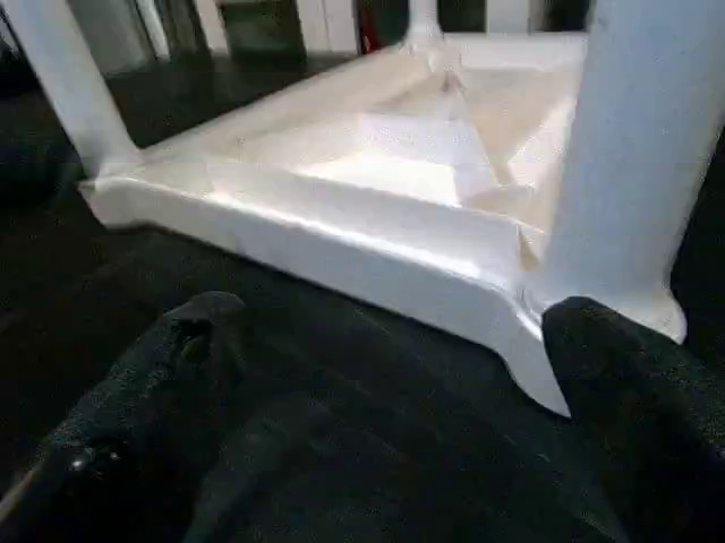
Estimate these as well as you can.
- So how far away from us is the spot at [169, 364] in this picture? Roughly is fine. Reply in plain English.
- From the lens, the spot at [169, 364] is about 0.07m away.
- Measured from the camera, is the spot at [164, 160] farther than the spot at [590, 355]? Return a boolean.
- True
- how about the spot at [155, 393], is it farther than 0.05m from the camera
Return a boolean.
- True
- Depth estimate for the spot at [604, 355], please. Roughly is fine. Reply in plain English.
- The depth of the spot at [604, 355] is 0.08m.
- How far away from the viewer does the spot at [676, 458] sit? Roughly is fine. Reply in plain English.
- Measured from the camera, the spot at [676, 458] is 0.06m away.
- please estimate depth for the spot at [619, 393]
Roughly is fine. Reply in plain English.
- The camera is separated from the spot at [619, 393] by 0.07m.
